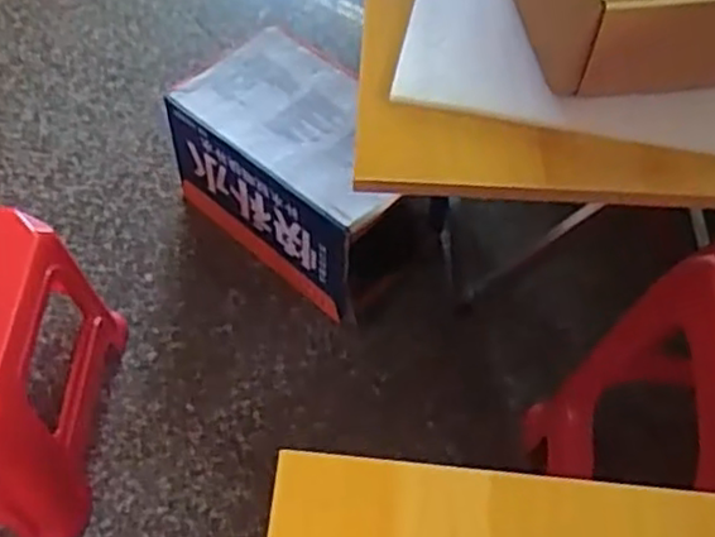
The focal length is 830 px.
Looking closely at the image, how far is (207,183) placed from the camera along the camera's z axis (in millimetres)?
1168

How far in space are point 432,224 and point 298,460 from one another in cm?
78.9

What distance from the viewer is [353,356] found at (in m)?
1.087

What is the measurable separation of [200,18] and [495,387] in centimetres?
88.6

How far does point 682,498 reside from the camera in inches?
16.53

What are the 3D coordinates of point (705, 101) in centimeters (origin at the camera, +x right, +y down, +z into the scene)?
(26.7, -12.9, 65.1)

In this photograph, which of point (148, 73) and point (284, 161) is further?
point (148, 73)

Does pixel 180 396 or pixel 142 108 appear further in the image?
pixel 142 108

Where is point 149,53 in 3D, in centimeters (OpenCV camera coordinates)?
(-37.2, -38.2, 145.1)

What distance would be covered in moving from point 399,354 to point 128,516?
0.389 m

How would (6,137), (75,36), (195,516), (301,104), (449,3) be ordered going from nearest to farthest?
(449,3)
(195,516)
(301,104)
(6,137)
(75,36)

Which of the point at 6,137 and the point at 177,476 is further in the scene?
the point at 6,137

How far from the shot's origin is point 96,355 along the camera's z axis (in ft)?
3.384

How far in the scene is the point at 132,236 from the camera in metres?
1.203

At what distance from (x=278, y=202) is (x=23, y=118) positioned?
562 millimetres

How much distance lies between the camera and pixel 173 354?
1.085 m

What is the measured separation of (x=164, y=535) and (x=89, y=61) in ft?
2.811

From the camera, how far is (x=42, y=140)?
1.317 m

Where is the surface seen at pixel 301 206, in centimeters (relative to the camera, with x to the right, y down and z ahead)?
(-7.1, -7.6, 101.1)

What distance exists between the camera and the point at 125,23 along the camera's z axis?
58.46 inches

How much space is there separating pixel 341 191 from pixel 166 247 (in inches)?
13.02

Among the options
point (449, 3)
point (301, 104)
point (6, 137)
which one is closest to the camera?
point (449, 3)

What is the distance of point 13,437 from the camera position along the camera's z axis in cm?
85.9
